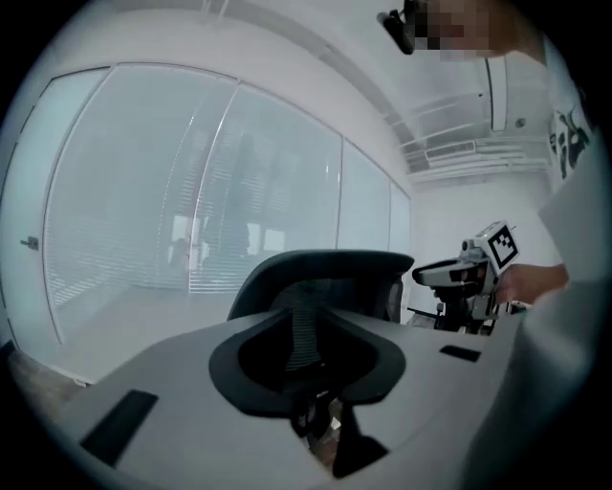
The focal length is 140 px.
Q: Estimate the camera's range to the spot at (185,325).
[A] 634 millimetres
[B] 167 millimetres
[C] 1237 millimetres
[D] 325 millimetres
A: [A]
Q: How far are the spot at (272,176) and the spot at (178,222) from each other?
[A] 638 millimetres
[B] 1096 millimetres
A: [A]
Q: hey which is further back, the spot at (178,222) or the spot at (432,200)
[A] the spot at (432,200)
[B] the spot at (178,222)
A: [A]
Q: What's the straight distance from the spot at (421,197) over to the spot at (432,200)?
[A] 257 millimetres
[B] 91 millimetres
[C] 153 millimetres
A: [A]
Q: is the spot at (196,234) nearer to camera compared to the spot at (421,197)
[A] Yes
[B] No
A: [A]
Q: Let me check the distance from the spot at (185,325) to the spot at (229,163).
[A] 1016 millimetres
[B] 480 millimetres
A: [A]
